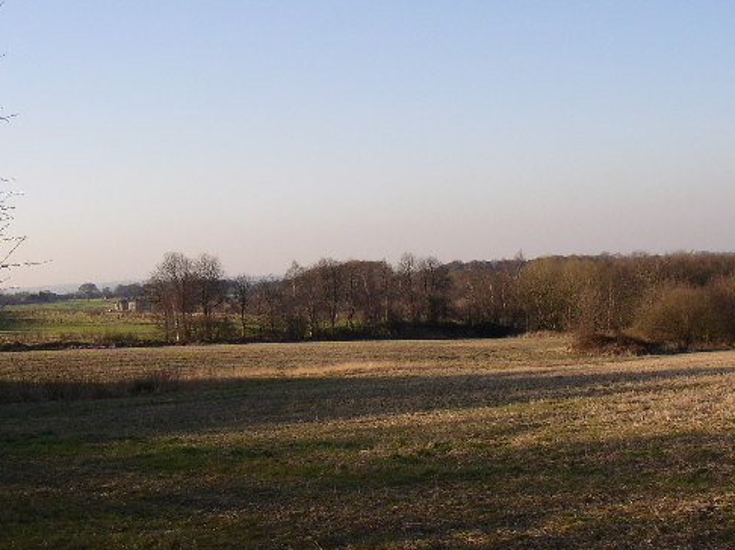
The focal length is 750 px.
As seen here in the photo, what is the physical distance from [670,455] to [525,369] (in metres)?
28.0

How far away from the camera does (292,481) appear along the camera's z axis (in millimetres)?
12093

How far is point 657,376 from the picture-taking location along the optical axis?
90.4 feet

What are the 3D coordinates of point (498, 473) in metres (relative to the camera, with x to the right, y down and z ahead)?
(1.99, 3.03, 11.46)

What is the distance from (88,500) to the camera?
11.8m

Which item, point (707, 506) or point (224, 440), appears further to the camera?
point (224, 440)

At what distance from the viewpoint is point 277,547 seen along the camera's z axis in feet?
28.2

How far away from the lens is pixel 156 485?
12590mm

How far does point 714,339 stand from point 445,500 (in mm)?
49684

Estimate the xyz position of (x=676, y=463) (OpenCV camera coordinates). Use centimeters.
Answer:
(448, 273, 1090)

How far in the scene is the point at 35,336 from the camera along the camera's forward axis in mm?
62412

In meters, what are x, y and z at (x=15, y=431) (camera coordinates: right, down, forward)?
(-9.89, 4.41, 21.17)

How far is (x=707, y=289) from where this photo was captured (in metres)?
56.1

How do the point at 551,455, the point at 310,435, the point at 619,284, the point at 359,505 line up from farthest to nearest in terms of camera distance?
1. the point at 619,284
2. the point at 310,435
3. the point at 551,455
4. the point at 359,505

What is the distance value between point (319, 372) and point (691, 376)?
20063 mm

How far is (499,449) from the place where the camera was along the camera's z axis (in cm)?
1342

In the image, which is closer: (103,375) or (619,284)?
(103,375)

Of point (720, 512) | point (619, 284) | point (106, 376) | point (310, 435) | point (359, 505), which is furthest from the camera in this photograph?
point (619, 284)

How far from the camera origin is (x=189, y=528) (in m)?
9.76

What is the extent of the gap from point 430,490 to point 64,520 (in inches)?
205

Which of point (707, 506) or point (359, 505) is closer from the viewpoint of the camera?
point (707, 506)

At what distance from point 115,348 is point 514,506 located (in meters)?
60.0

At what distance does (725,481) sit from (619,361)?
120 feet
